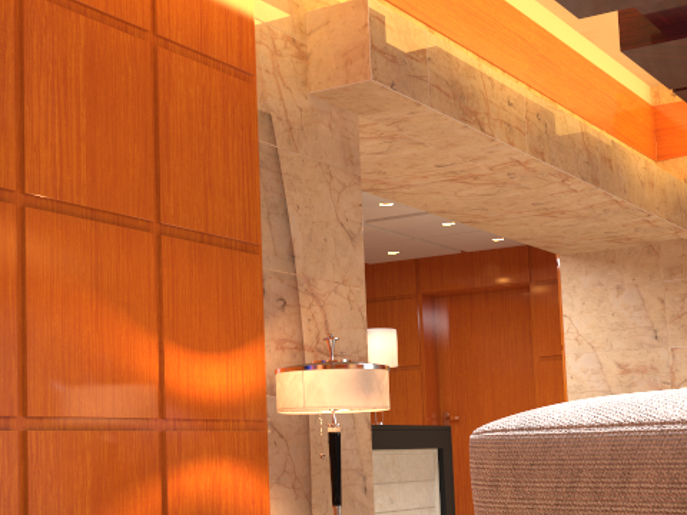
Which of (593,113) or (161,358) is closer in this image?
(161,358)

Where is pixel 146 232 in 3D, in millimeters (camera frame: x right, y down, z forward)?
(-792, -101, 5066)

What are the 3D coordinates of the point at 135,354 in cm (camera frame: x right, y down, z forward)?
(-82, 38, 491)

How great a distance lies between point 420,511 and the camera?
10.6m

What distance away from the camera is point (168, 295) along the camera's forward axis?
5.14m

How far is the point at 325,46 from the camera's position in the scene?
6421 millimetres

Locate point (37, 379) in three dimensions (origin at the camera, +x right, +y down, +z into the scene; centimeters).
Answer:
(-108, 43, 441)

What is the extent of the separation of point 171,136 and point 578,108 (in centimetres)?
545

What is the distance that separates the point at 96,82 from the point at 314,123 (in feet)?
5.76

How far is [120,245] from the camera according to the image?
16.1 ft

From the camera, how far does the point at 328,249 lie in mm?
6440

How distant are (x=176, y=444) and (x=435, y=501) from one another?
6.07 metres

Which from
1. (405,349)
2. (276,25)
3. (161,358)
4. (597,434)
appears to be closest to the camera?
(597,434)

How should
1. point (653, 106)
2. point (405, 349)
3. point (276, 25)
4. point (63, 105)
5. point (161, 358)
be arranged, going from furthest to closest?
point (405, 349) > point (653, 106) > point (276, 25) > point (161, 358) > point (63, 105)

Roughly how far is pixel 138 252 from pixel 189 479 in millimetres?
960

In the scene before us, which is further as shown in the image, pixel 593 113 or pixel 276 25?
pixel 593 113

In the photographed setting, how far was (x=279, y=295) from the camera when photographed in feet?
19.6

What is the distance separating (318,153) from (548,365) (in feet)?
24.9

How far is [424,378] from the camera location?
14.2 metres

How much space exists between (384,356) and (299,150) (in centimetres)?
462

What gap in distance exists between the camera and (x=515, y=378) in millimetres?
14049

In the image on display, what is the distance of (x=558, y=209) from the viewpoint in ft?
32.5

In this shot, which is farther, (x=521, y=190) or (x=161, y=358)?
(x=521, y=190)
